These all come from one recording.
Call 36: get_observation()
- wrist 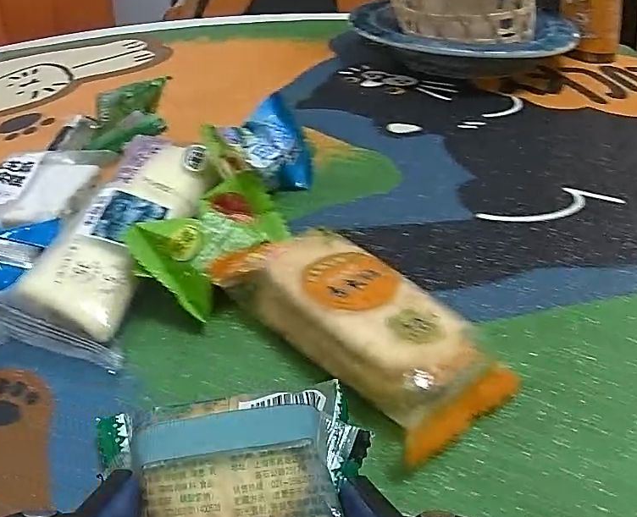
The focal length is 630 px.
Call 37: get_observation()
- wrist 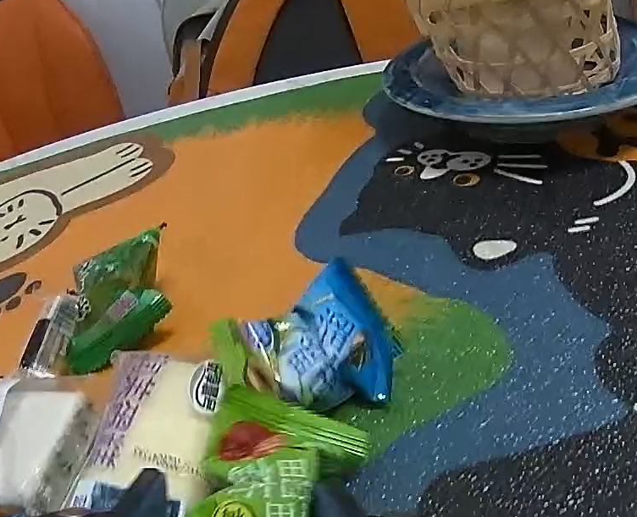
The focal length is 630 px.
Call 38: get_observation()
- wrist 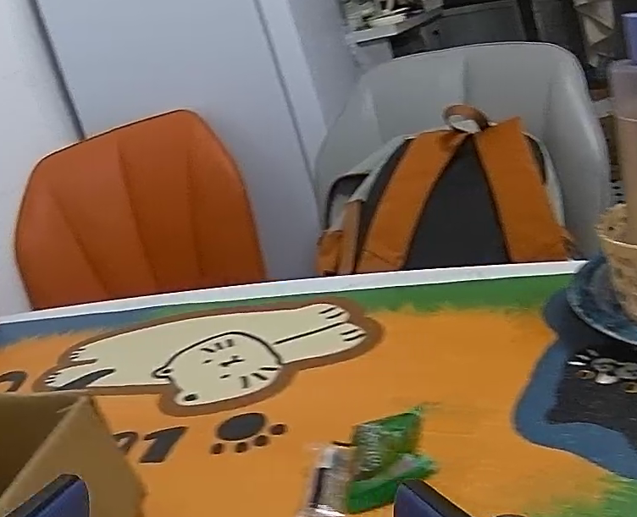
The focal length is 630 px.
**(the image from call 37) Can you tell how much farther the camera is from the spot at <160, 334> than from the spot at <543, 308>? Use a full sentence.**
Depth-wise, the spot at <160, 334> exceeds the spot at <543, 308> by 5.0 cm.

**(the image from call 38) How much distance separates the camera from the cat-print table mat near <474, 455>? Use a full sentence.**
The image puts the cat-print table mat near <474, 455> at a depth of 35.1 cm.

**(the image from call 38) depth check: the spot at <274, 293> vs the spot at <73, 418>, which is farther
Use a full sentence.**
Of the spot at <274, 293> and the spot at <73, 418>, the more distant from the viewpoint is the spot at <274, 293>.

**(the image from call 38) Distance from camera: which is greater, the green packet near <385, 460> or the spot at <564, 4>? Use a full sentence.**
Between the green packet near <385, 460> and the spot at <564, 4>, the more distant from the lens is the spot at <564, 4>.

